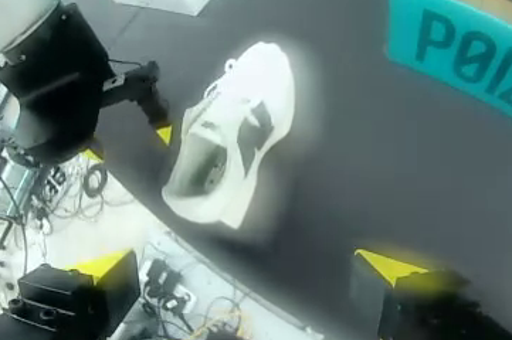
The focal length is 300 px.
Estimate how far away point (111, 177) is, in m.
1.52
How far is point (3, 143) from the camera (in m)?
1.80
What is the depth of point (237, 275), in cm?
38.4
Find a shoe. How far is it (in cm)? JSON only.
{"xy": [231, 136], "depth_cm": 35.2}
